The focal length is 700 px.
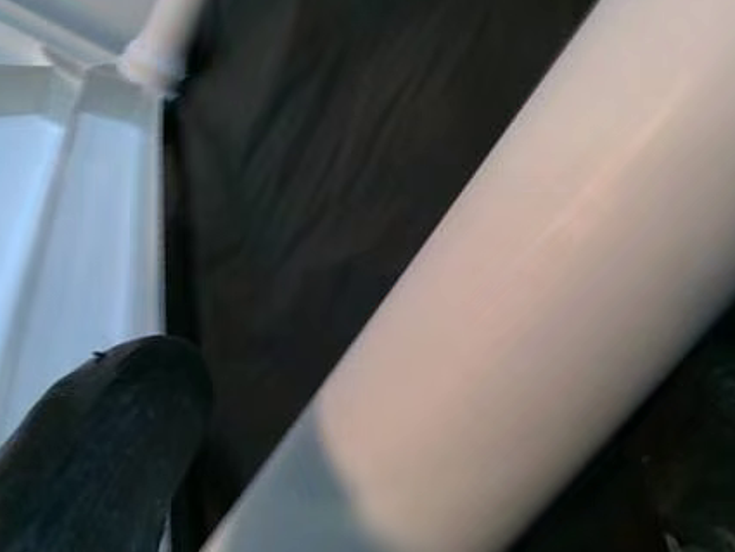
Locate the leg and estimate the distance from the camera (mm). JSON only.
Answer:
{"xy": [540, 234], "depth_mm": 81}

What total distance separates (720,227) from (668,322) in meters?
0.012

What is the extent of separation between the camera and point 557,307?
8.0 centimetres

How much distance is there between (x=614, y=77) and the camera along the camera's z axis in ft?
0.258

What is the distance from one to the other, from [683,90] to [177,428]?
0.070m

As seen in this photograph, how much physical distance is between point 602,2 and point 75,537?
8.2cm

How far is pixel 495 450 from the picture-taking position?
0.275 ft

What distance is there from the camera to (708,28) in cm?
7.4

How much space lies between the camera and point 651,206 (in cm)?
7.6

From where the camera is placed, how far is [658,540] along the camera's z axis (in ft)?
0.302

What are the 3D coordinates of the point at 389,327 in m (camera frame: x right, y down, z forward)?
(0.003, 0.007, 0.092)

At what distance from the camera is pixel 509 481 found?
85 millimetres

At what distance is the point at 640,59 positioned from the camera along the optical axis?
77mm

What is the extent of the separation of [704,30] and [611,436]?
0.049 metres

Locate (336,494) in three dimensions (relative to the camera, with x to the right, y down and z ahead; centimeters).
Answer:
(-0.4, 2.8, 8.8)
